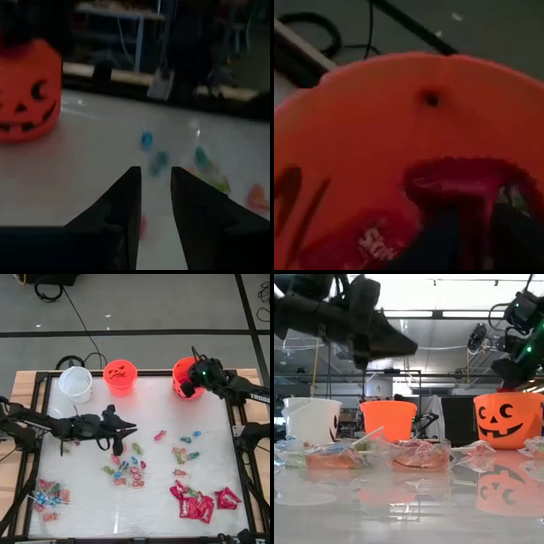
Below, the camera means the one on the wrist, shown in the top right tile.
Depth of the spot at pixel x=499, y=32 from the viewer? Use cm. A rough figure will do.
175 cm
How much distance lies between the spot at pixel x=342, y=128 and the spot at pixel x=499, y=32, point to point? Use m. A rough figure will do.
1.72 m
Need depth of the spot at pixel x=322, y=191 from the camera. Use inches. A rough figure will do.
7 in
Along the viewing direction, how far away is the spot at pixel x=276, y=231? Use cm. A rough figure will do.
16 cm
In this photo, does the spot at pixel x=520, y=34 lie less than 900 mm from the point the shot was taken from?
no
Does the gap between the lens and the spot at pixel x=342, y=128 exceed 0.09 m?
yes
